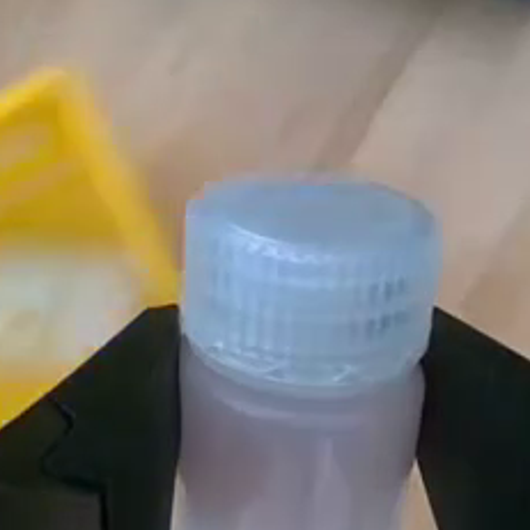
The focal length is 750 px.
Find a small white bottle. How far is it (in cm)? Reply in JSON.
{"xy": [310, 251], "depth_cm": 8.0}
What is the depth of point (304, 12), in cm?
20.5
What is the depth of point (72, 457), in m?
0.06
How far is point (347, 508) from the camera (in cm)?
8.7
